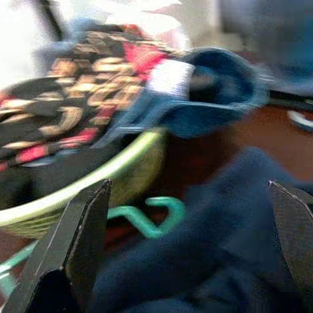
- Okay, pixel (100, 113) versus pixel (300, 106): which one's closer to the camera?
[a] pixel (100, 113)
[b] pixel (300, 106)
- a
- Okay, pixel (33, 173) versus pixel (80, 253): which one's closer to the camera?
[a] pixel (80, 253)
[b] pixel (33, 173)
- a
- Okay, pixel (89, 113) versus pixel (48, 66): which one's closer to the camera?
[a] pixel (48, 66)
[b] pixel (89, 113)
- b
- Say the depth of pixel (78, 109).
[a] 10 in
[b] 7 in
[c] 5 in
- a
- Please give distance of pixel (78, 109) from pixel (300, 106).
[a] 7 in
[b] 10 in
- b
